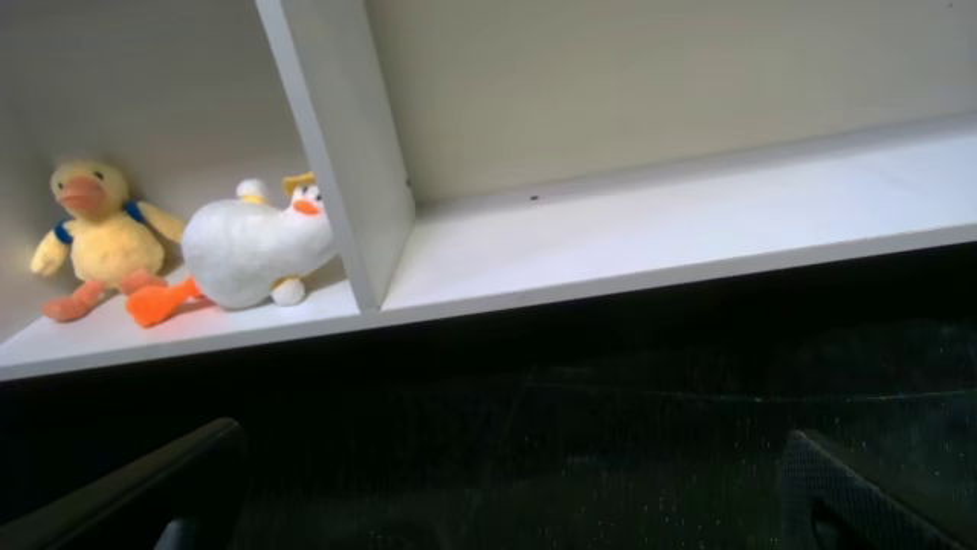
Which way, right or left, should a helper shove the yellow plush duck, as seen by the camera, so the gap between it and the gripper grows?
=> left
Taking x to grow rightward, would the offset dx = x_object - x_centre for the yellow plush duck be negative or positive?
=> negative
